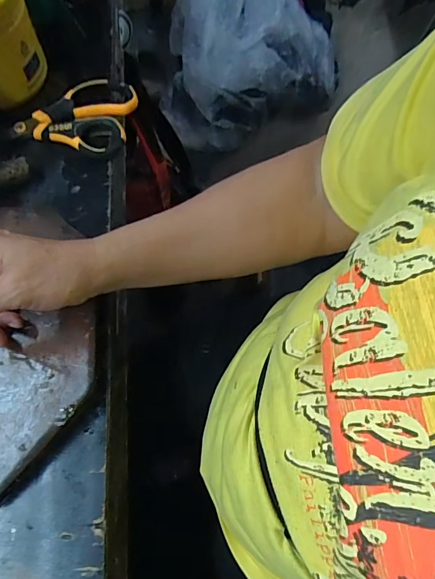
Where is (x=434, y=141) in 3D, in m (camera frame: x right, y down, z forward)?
(0.117, -0.072, 0.253)

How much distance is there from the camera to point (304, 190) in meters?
0.349

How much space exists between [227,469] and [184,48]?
134.4cm

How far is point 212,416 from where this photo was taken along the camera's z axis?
0.367 metres

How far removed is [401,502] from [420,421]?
0.129ft

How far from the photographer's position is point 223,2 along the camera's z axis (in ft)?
4.453

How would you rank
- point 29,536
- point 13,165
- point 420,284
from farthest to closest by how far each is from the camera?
point 13,165
point 29,536
point 420,284

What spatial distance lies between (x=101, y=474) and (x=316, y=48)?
1403 mm

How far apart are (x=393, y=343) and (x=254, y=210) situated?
17.8 centimetres

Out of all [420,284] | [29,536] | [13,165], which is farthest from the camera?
[13,165]

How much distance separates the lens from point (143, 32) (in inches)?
61.00

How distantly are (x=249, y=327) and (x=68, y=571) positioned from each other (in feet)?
0.927

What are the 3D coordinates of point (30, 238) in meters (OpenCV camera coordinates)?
(-0.139, -0.030, 0.304)

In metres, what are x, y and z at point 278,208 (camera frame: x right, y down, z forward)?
(0.046, -0.054, 0.345)

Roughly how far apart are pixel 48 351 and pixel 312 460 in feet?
0.763

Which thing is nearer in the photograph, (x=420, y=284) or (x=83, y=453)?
(x=420, y=284)

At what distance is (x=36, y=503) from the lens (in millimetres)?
288

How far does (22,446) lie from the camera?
291mm

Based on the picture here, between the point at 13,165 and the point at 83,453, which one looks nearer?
the point at 83,453

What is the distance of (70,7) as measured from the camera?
1.709 ft

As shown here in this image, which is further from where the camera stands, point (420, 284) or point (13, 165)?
point (13, 165)

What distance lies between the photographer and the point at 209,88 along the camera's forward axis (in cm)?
134.5

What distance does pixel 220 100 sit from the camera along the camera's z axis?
134.7cm
